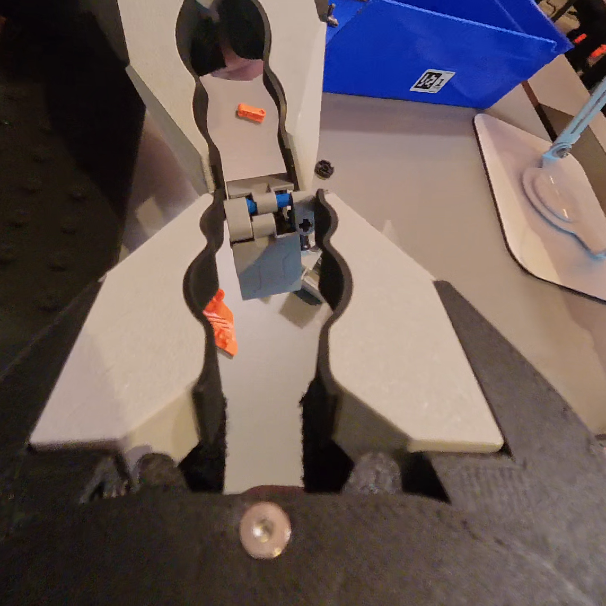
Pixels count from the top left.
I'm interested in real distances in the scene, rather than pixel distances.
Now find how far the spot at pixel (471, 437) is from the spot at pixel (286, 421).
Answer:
18.7 centimetres
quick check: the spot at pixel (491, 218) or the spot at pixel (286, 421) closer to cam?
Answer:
the spot at pixel (286, 421)
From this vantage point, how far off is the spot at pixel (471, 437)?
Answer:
7.0 centimetres
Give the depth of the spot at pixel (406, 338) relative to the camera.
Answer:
8.3 centimetres
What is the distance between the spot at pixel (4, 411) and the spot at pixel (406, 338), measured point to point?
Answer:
6.8 centimetres
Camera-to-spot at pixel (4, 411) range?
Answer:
6.6 centimetres
